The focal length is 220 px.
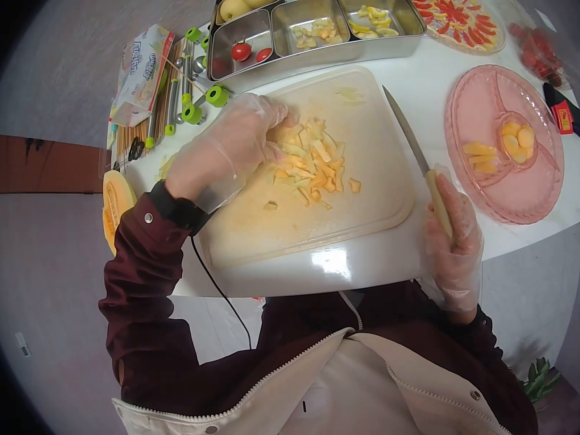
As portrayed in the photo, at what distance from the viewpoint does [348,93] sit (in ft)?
0.886

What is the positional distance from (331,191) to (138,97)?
0.397 meters

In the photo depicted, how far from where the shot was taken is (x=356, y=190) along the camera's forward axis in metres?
0.274

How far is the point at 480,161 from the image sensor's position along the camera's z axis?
21.8 cm

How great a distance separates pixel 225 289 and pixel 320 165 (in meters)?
0.255

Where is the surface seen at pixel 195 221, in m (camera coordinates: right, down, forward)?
(-0.118, 0.006, 0.260)

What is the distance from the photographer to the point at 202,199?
24.5 centimetres

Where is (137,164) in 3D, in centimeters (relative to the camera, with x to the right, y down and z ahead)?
(-35.4, -11.6, 41.2)

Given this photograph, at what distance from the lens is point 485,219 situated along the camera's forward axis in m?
0.224

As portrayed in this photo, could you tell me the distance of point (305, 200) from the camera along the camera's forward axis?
0.963ft

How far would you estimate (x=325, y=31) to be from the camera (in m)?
0.266

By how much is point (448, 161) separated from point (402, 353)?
0.245 metres

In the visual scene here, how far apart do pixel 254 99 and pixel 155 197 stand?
0.157 meters

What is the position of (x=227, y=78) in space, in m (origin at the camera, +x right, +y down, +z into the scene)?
(-0.099, -0.205, 0.279)

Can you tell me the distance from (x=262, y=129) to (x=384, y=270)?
24.1cm

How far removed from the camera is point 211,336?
4.265 feet

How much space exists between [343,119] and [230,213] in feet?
0.696

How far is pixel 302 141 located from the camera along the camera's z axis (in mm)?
293
